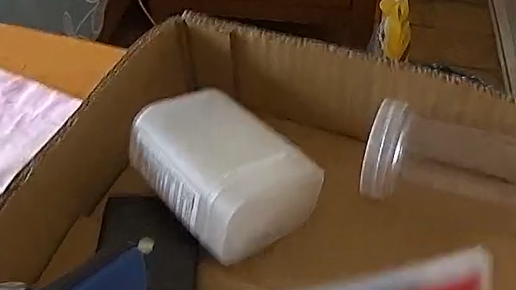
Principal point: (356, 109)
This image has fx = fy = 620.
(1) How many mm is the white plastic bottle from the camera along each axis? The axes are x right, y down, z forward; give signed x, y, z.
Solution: (-54, 30, 278)
